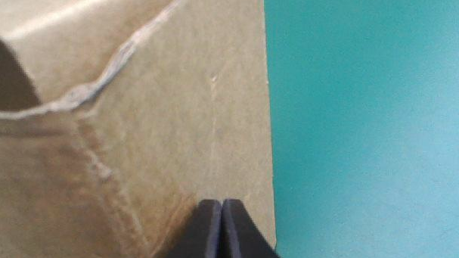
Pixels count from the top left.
The along-axis distance from the fingertips to the teal-green cover at (364,35) works out to 218 millimeters.
The gripper is lined up with the teal-green cover at (364,35) once it moves 121 millimeters right and 34 millimeters up.
